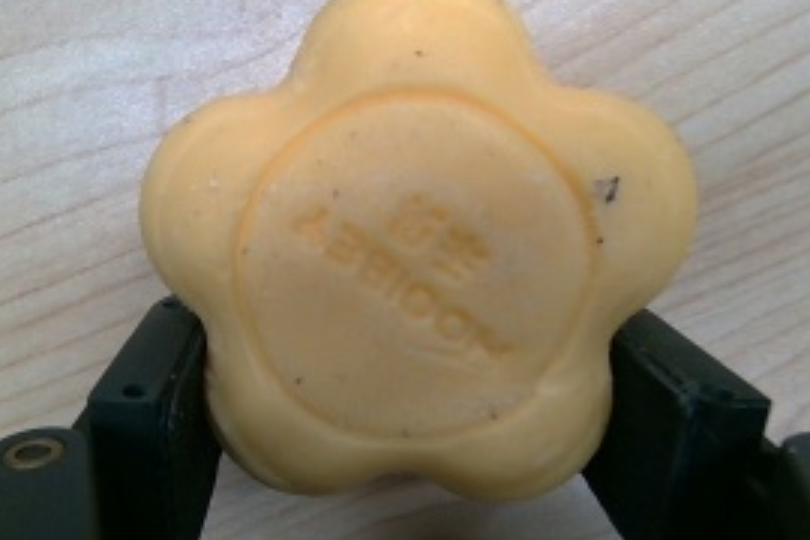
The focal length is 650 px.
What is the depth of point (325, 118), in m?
0.068
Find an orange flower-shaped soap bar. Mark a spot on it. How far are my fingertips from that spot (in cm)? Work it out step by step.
Where the fingertips would meet: pixel (386, 364), depth ≈ 11.2 cm
Orange flower-shaped soap bar: pixel (418, 214), depth ≈ 6.7 cm
Ahead = object depth − fingertip depth = 6.7 − 11.2 = -4.5 cm
Right of the fingertips ≈ -0.1 cm
Down from the fingertips ≈ -1.8 cm
Total distance = √(ahead² + right² + down²) = √((-4.5)² + (-0.1)² + (-1.8)²) = 4.8 cm
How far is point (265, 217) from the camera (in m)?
0.069
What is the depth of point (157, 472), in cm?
7.2
